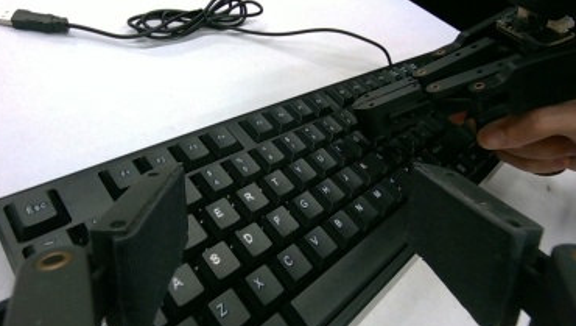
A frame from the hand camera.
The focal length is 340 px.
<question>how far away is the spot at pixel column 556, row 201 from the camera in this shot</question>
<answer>~29.8 centimeters</answer>
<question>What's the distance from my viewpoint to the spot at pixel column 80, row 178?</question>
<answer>~15.1 centimeters</answer>
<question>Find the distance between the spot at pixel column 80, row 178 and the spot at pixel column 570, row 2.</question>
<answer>~25.6 centimeters</answer>
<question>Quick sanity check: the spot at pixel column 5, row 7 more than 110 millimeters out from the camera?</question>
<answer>Yes</answer>
